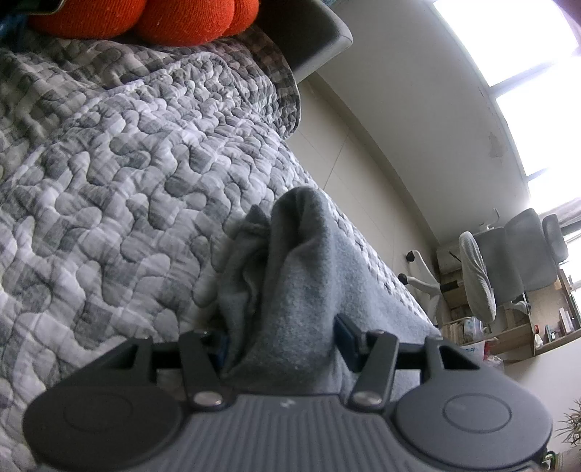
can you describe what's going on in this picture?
a black gripper is at a piece of soft grey fabric, bunching it up over a quilted surface. behind it there's a room with a pale tiled floor, a chair, a wooden desk or shelf and bright windows.
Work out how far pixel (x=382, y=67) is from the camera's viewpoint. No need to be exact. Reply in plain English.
Depth: 143cm.
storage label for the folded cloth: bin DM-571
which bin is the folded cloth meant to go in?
it should go in bin DM-571.
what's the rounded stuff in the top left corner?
it's something bright orange, plump and soft-looking, like a cushion.
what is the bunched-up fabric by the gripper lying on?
it's lying on a grey quilted cover with a bumpy stitched pattern.
